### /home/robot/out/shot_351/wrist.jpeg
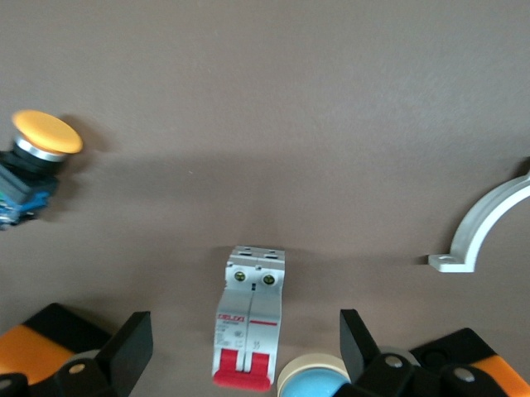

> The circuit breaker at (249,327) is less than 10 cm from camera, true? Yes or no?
No.
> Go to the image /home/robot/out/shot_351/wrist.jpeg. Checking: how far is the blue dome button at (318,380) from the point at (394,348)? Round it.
6 cm.
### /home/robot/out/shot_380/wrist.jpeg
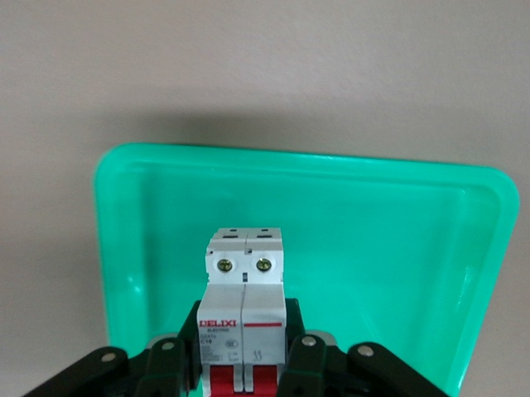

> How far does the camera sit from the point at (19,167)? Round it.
27 cm.
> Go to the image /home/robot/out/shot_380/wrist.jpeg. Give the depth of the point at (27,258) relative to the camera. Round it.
30 cm.
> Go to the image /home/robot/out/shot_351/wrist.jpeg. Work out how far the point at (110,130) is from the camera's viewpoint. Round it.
23 cm.
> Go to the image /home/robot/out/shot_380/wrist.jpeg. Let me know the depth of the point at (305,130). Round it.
26 cm.
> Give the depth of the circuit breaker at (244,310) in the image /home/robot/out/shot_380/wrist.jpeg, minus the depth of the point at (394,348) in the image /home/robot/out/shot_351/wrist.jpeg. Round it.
-11 cm.
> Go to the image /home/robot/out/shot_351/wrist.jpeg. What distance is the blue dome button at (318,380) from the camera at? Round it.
22 cm.
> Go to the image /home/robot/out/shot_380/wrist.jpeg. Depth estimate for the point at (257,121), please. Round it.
26 cm.
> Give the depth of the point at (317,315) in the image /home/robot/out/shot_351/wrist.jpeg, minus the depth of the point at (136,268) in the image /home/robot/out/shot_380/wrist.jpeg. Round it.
-5 cm.
